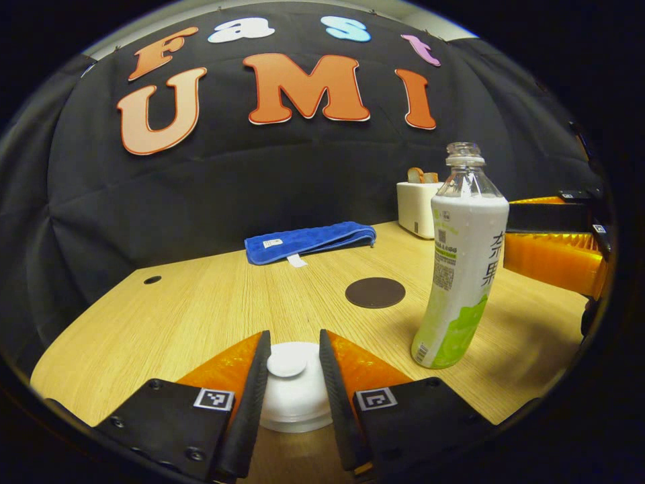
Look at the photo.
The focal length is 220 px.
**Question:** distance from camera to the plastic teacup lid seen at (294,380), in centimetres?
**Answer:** 10.2 centimetres.

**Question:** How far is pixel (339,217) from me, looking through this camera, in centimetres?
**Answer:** 70.1 centimetres.

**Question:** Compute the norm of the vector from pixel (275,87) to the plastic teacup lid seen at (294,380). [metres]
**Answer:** 0.721 metres.

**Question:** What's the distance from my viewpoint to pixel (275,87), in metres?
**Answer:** 0.468 metres.

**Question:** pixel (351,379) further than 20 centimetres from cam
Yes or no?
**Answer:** No.

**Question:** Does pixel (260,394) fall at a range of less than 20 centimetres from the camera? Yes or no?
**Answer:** Yes.

